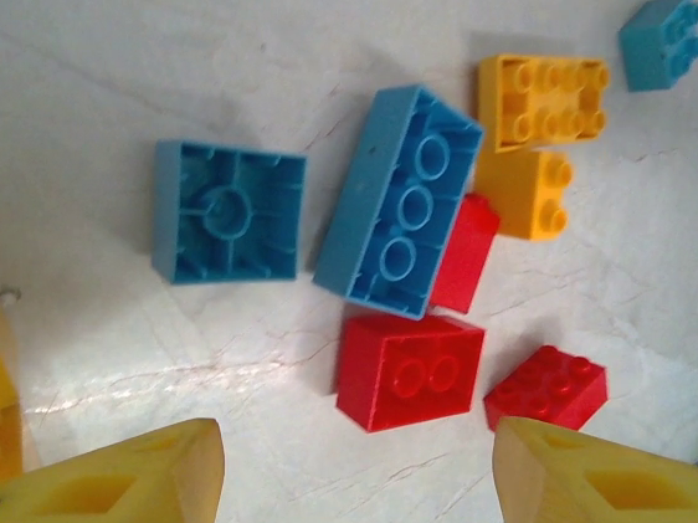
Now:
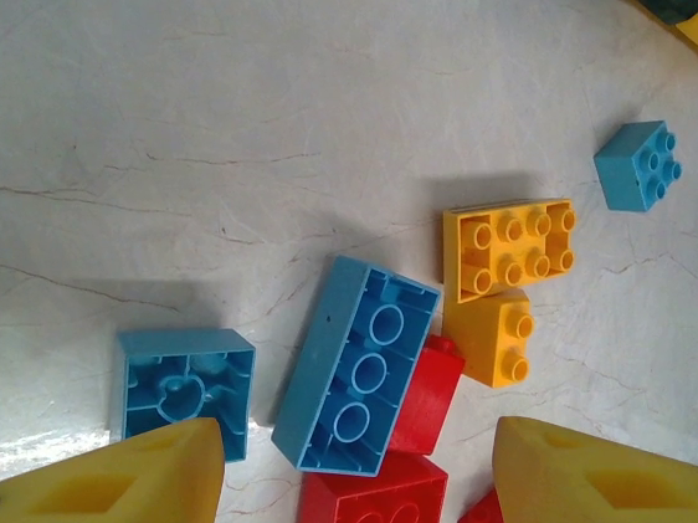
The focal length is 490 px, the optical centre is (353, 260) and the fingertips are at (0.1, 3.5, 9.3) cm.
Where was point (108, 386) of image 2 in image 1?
[149, 206]
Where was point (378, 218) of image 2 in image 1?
[415, 60]
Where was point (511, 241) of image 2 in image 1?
[549, 89]
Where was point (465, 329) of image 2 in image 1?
[501, 184]
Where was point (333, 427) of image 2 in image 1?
[379, 263]
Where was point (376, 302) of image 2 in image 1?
[420, 136]
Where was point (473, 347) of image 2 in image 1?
[510, 202]
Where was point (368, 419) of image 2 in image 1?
[413, 258]
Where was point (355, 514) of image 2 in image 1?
[399, 360]
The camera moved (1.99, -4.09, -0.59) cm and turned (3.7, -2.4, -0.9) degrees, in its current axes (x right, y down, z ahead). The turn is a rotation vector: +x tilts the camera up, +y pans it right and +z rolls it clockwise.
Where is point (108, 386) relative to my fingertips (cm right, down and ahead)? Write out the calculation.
In image 1: (149, 206)
Lens distortion: small
Without the rotation = (149, 206) rotated by (-3.7, 2.4, 0.9) degrees = (174, 235)
Shift in y = 235 - 386 = -151 px
Pixels from centre = 235 - 260 = -25 px
Depth = (focal length * move down - pixels from centre * move ahead) / shift = (490 * (-4.09) - (-25) * (-0.59)) / (-151) = (-2004.1 - 14.75) / (-151) = -2018.85 / (-151) = 13.4 cm
Right of the camera = (x - centre x) * depth / focal length = (108 - 353) * 13.4 / 490 = -6.7 cm
Down from the camera = (y - centre y) * depth / focal length = (386 - 260) * 13.4 / 490 = 3.4 cm
From the fingertips = (right, down, depth) - fingertips = (-6.7, 3.4, 13.4) - (0.1, 3.5, 9.3) = (-6.8, -0.1, 4.1) cm
Between the fingers? no
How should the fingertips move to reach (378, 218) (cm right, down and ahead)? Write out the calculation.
In image 1: (415, 60)
Lens distortion: small
Without the rotation = (415, 60) rotated by (-3.7, 2.4, 0.9) degrees = (437, 96)
Shift in y = 96 - 218 = -122 px
Pixels from centre = 96 - 260 = -164 px
Depth = (focal length * move down - pixels from centre * move ahead) / shift = (490 * (-4.09) - (-164) * (-0.59)) / (-122) = (-2004.1 - 96.76) / (-122) = -2100.86 / (-122) = 17.2 cm
Right of the camera = (x - centre x) * depth / focal length = (378 - 353) * 17.2 / 490 = 0.9 cm
Down from the camera = (y - centre y) * depth / focal length = (218 - 260) * 17.2 / 490 = -1.5 cm
From the fingertips = (right, down, depth) - fingertips = (0.9, -1.5, 17.2) - (0.1, 3.5, 9.3) = (0.8, -5.0, 7.9) cm
Between the fingers? no
